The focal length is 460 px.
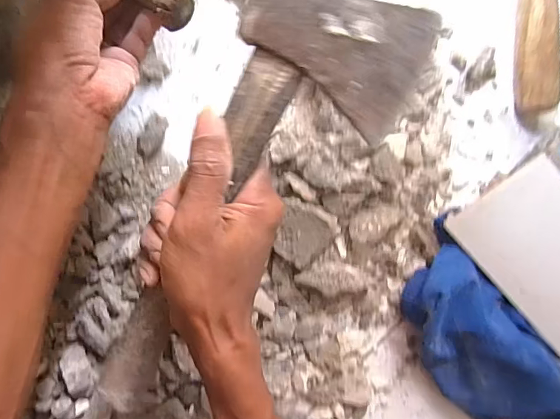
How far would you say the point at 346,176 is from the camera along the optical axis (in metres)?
0.401

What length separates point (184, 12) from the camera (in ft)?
0.946

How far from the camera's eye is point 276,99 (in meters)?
0.251

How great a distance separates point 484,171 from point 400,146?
86 millimetres

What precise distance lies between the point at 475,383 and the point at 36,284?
14.46 inches

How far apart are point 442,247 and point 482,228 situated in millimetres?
35

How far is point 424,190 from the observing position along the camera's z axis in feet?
1.418

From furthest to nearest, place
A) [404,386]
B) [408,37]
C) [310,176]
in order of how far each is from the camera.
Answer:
[404,386] > [310,176] > [408,37]

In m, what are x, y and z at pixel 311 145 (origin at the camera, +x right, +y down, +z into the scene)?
(0.027, -0.056, 0.411)

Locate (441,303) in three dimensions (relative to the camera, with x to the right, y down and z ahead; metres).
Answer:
(0.130, 0.077, 0.385)

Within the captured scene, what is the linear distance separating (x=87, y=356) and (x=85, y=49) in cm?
25.3

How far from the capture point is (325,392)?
0.418 metres

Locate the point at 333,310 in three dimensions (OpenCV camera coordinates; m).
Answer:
(0.049, 0.094, 0.429)

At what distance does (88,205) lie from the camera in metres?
0.385

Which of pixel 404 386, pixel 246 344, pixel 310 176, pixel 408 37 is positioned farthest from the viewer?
pixel 404 386

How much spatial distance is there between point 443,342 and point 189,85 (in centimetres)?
31.1

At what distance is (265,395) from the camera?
0.266 meters

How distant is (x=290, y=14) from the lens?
241 millimetres

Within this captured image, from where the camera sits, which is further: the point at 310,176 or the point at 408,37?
the point at 310,176

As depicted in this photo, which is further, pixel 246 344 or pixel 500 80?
pixel 500 80

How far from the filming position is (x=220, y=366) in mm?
253

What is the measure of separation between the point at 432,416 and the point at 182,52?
15.98 inches
